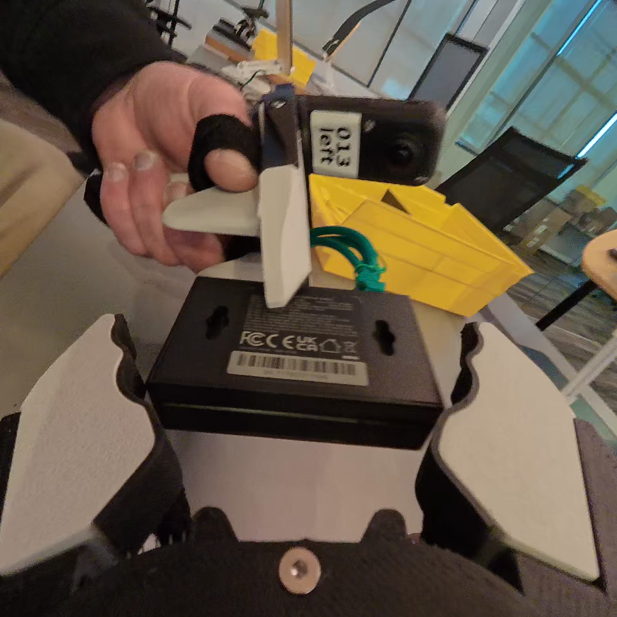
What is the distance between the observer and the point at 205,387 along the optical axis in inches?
3.78

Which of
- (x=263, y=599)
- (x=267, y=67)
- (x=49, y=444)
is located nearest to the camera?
(x=263, y=599)

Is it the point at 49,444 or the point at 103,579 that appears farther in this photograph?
the point at 49,444

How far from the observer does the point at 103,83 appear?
194 mm

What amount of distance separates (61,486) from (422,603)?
64 mm

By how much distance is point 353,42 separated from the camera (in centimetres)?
434.0

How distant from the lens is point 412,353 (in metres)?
0.111

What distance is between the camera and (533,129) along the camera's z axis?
5.184 m

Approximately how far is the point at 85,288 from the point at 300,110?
0.184 metres

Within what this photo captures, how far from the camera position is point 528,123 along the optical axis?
201.28 inches

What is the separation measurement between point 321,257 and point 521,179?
1117mm

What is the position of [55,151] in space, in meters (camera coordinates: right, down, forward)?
(-0.255, -0.156, 0.352)

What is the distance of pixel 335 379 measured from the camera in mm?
100

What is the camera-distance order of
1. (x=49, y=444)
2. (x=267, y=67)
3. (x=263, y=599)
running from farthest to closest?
(x=267, y=67), (x=49, y=444), (x=263, y=599)

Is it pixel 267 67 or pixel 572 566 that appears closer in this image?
pixel 572 566

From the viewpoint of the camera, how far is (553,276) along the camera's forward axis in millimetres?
4910

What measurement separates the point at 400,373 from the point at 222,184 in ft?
0.343

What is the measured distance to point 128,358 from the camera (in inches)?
3.68

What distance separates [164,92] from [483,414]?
19.9 cm

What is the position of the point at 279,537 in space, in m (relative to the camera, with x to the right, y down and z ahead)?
(-0.016, 0.122, 0.172)

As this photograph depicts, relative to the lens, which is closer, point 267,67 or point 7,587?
point 7,587

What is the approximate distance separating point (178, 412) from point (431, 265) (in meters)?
0.404

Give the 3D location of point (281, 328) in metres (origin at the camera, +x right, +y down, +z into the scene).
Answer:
(-0.009, 0.007, 0.115)
